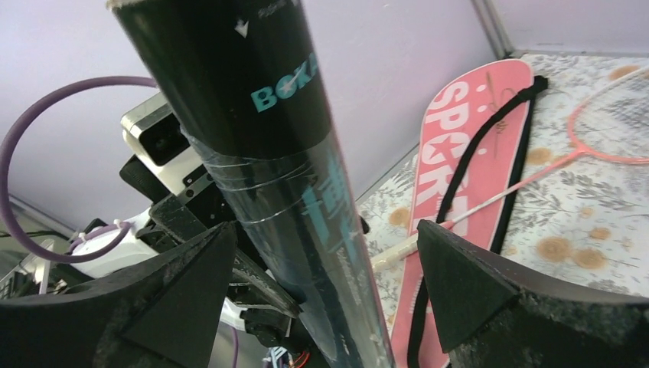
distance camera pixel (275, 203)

Roughly 15.2 cm

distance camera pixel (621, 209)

Roughly 42.2 cm

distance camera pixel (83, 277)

Roughly 47.5 cm

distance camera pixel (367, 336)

Roughly 24.7 cm

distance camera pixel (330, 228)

Roughly 17.4 cm

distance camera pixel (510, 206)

Roughly 51.8 cm

